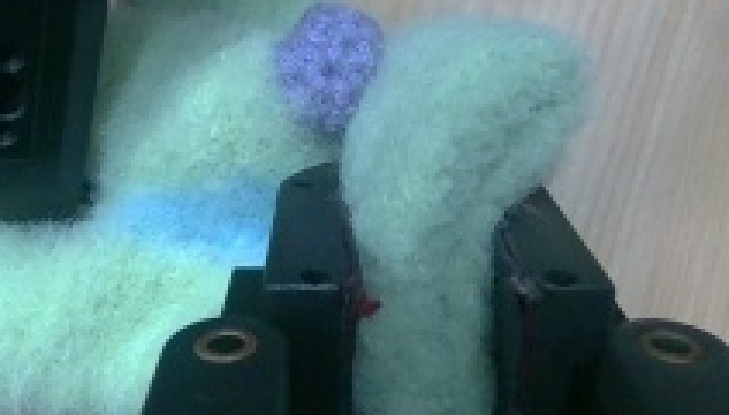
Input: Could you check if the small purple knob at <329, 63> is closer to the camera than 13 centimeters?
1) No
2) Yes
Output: 2
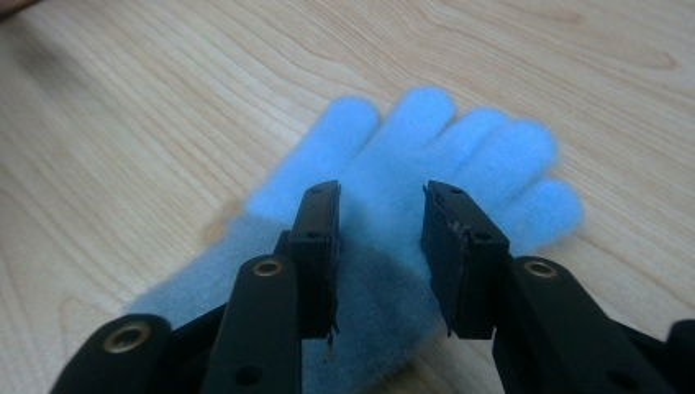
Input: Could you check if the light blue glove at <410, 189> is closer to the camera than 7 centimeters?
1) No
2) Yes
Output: 1
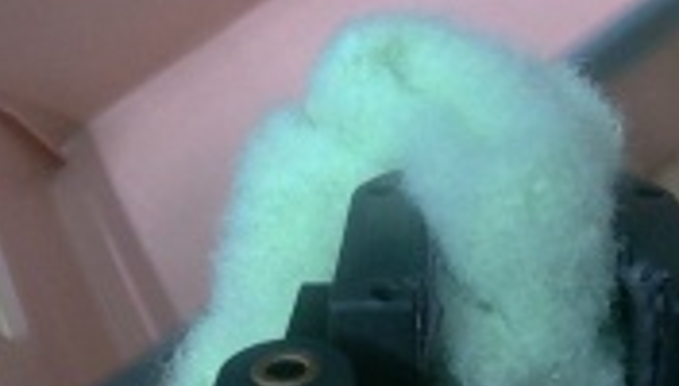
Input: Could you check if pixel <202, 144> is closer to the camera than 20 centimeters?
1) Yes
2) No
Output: 2
